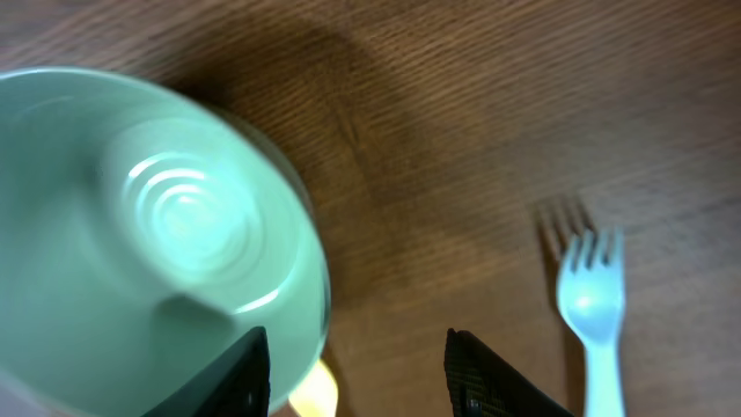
From the hand's current position, the light blue utensil handle is to the right.
From the hand's current position, the pale blue fork is to the right.
In the wrist view, the vertical jog that puts the tool tip in line with the light blue utensil handle is 6.8cm down.
The forward distance from the fingertips along the approach axis to the pale blue fork is 5.4cm.
